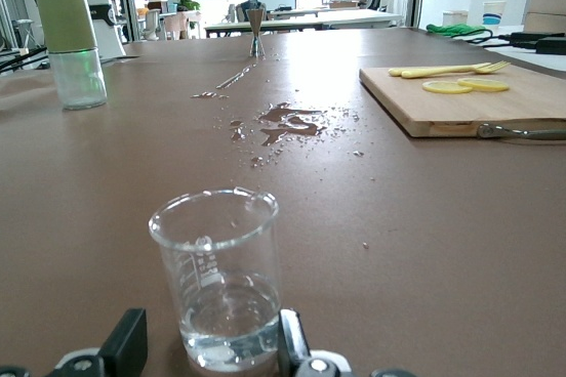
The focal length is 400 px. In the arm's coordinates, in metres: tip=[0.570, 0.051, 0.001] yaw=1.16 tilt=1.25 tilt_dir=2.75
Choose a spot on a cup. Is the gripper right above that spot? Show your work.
Cup: at (213, 235)
Where the gripper would land: (214, 329)
Gap right in the picture: about 0.002 m
Gap up in the picture: about 0.022 m
Picture right, in the arm's axes = (cos(yaw), sin(yaw)) = (cos(1.16), sin(1.16)) = (0.399, 0.917)
Picture up, in the arm's axes = (-sin(yaw), cos(yaw)) = (-0.917, 0.399)
Move = gap right * picture right + gap up * picture up = 0.002 * (0.399, 0.917) + 0.022 * (-0.917, 0.399) = (-0.019, 0.011) m
Goal = tip + move = (0.570, 0.051) + (-0.019, 0.011) = (0.551, 0.062) m
Distance to move = sqrt((-0.019)^2 + 0.011^2) = 0.022 m
Lined up (within 0.02 m)? 0.022 >= 0.02, so no
